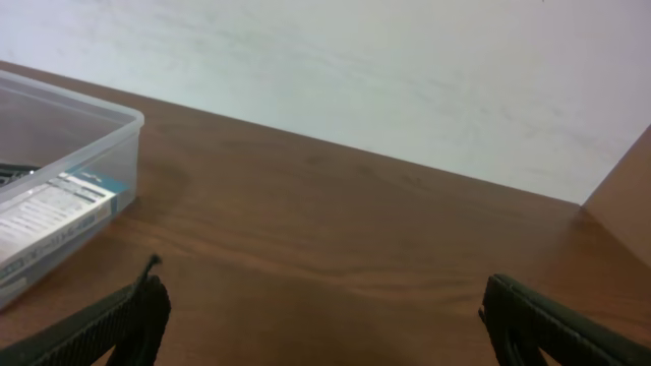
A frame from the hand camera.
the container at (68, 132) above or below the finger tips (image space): above
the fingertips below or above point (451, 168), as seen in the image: below
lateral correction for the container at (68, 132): left
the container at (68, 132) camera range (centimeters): 33
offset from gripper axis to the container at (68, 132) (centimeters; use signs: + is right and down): [-26, 2]
